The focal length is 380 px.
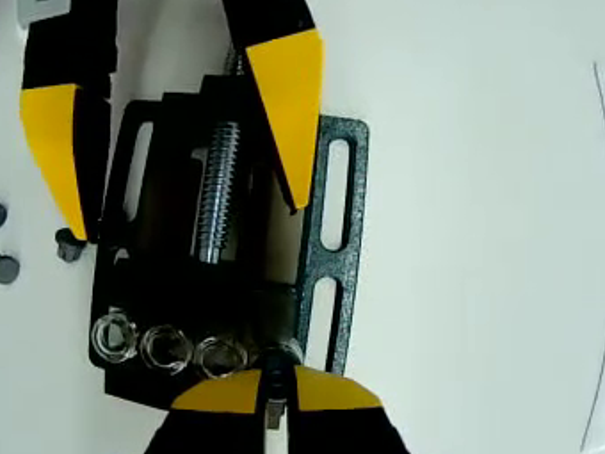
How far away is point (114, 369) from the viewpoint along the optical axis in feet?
0.449

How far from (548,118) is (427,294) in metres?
0.143

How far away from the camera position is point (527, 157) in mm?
200

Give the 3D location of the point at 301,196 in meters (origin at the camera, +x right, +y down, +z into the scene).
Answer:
(0.000, -0.009, 0.111)

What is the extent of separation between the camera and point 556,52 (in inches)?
8.24

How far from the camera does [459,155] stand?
0.198 m

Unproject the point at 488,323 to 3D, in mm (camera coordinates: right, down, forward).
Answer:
(104, 55, 189)

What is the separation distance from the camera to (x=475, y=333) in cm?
18.8

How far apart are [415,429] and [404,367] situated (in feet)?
0.130

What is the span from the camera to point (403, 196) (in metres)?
0.195

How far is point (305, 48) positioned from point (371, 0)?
15.1 centimetres

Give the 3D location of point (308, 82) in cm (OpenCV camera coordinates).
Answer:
(0.2, -4.0, 10.1)

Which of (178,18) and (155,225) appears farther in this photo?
(178,18)

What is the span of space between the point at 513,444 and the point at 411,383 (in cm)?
9.2

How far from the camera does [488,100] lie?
0.203 meters

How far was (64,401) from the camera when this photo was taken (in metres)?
0.176

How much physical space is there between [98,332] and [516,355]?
21.7cm

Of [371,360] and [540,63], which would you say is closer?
[371,360]

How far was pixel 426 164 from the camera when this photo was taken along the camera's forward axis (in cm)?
19.7

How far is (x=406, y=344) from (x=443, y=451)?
75 millimetres

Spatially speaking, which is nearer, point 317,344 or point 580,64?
point 317,344
